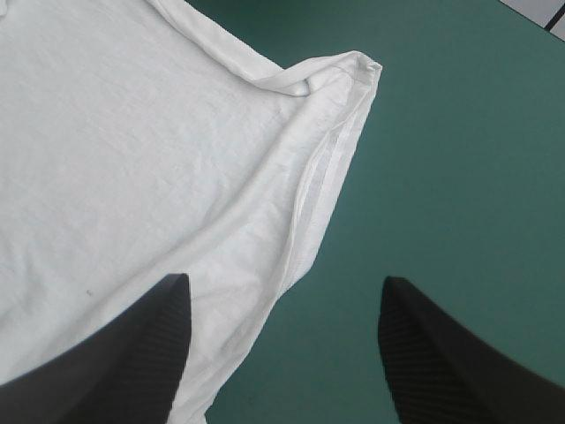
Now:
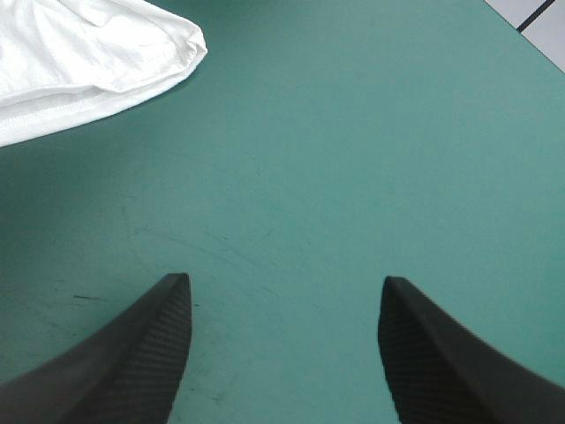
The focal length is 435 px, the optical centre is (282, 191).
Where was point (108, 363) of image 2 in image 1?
on the gripper
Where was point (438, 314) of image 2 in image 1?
on the gripper
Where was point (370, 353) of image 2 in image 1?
hidden
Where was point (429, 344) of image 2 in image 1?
on the gripper
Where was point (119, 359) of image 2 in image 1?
on the gripper
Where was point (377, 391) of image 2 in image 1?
hidden
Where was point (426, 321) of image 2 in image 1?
on the gripper
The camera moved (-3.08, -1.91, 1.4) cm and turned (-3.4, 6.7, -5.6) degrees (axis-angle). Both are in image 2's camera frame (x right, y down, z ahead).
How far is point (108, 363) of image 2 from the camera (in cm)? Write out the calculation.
Same point in image 1: it moves with the camera, so can't triangulate
Estimated depth ≈ 7.5 cm
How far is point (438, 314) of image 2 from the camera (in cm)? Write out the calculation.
Same point in image 1: it moves with the camera, so can't triangulate
Estimated depth ≈ 9.7 cm
